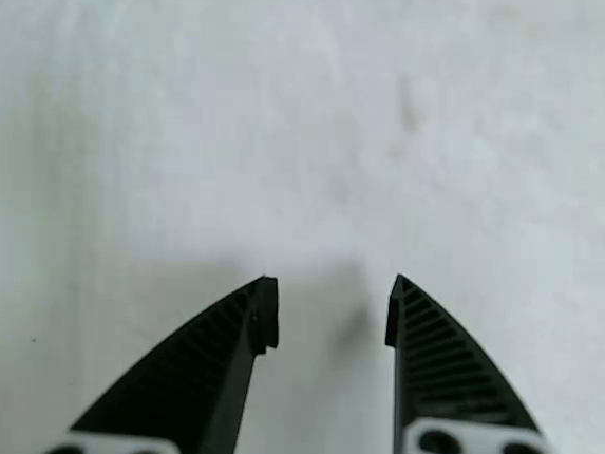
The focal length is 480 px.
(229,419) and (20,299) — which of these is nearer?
(229,419)

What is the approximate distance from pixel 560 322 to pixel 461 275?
0.088 ft

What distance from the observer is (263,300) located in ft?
0.393

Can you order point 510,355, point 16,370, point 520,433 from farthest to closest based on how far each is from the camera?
point 16,370
point 510,355
point 520,433

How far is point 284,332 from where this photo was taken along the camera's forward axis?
0.136 metres

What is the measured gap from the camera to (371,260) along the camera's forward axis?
134 mm

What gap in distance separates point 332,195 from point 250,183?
0.081ft

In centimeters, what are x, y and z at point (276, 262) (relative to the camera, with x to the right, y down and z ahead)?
(-0.8, 1.0, 13.9)

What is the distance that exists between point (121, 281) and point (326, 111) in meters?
0.080

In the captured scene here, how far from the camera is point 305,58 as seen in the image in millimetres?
144

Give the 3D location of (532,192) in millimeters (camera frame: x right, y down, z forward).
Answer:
(62, -9, 130)

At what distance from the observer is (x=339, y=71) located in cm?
14.2

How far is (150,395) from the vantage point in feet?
0.287

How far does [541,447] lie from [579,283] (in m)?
0.064

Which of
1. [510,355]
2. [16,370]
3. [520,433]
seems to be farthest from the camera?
[16,370]

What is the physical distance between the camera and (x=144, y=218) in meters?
0.146

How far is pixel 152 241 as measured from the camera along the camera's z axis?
145mm

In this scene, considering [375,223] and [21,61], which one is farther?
[21,61]

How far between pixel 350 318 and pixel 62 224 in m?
0.094

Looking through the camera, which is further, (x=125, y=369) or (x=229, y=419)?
(x=125, y=369)

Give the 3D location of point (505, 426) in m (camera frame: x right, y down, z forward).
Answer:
(0.034, 0.033, 0.081)

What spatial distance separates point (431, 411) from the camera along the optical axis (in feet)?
0.276

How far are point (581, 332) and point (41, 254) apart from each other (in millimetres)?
157
